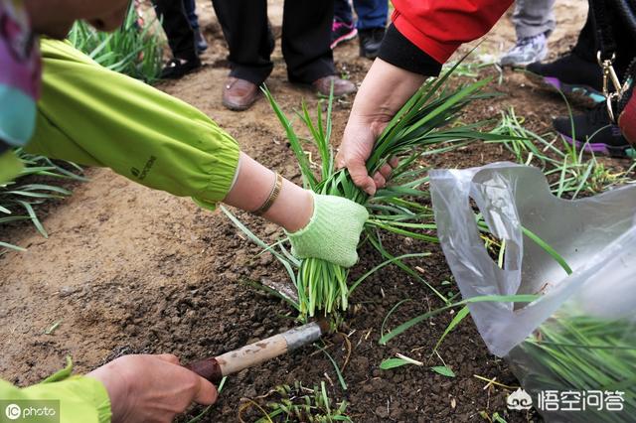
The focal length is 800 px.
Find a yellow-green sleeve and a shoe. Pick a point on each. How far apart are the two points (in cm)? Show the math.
Yellow-green sleeve: pixel (129, 129), depth ~ 107.6 cm
Shoe: pixel (593, 133), depth ~ 169.5 cm
Difference across the image ~ 83.6 cm
Depth difference = 169.5 - 107.6 = 61.9 cm
Straight-line distance = sqrt(difference across the image**2 + depth difference**2) = sqrt(83.6**2 + 61.9**2) = 104.0 cm
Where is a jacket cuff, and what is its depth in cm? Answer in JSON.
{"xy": [424, 39], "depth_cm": 126.9}
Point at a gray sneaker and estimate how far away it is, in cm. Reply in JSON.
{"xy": [526, 52], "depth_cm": 206.1}
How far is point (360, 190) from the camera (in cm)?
132.5
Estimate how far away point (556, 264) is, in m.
1.307
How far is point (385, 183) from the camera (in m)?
1.368
